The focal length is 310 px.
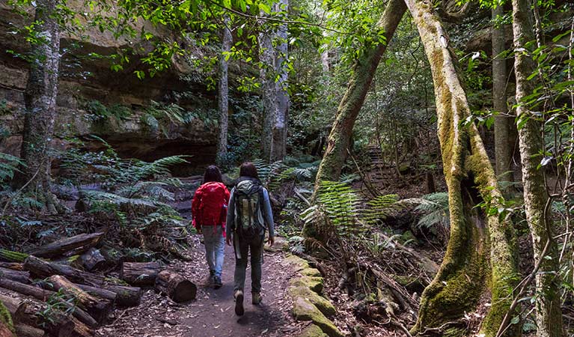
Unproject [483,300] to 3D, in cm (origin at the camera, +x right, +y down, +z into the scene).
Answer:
(213, 144, 340)

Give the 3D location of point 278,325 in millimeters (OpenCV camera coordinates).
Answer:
(-98, 1865, 3717)

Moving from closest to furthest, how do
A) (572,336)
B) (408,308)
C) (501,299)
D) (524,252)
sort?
(572,336)
(501,299)
(408,308)
(524,252)

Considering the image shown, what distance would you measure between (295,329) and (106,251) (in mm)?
3174

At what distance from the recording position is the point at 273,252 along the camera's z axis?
6496 millimetres

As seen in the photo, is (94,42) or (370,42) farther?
(94,42)

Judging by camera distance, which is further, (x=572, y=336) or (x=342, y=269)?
(x=342, y=269)

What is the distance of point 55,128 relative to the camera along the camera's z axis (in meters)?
9.77

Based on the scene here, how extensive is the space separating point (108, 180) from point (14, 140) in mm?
4417

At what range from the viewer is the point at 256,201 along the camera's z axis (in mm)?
4062

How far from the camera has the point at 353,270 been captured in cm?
530

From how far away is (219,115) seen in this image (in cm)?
1359

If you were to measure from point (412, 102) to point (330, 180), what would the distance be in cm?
637

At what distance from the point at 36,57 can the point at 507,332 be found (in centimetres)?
759

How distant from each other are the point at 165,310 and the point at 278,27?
3.85m

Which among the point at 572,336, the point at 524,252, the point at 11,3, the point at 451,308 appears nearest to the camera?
the point at 572,336

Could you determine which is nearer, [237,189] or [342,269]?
[237,189]

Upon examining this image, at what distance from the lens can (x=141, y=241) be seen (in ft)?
17.6

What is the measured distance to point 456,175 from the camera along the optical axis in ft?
13.3

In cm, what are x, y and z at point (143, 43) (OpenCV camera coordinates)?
(-540, -471, 1175)

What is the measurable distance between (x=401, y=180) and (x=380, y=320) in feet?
28.8

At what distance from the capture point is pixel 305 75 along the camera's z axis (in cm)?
1941

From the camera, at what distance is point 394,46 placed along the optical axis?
1133cm
